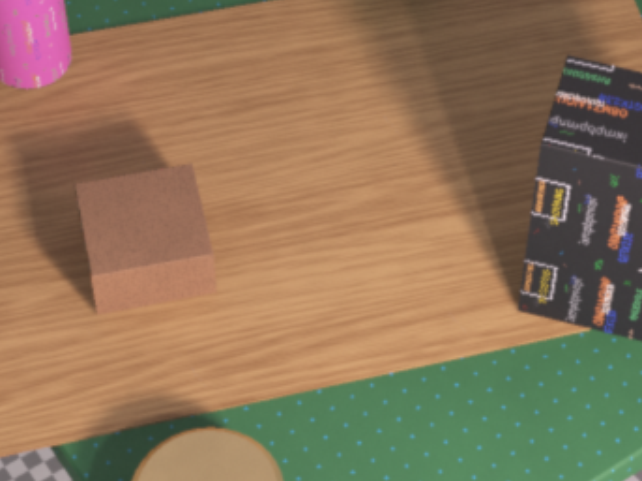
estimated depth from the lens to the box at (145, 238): 1.2 meters
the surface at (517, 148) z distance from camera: 1.3 meters
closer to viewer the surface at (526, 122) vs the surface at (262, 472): the surface at (262, 472)
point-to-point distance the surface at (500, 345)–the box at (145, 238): 0.2 meters
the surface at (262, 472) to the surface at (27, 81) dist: 0.3 meters
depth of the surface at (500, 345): 1.2 meters
